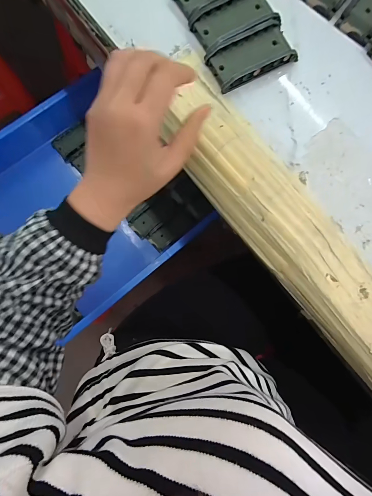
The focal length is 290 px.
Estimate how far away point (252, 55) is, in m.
0.296
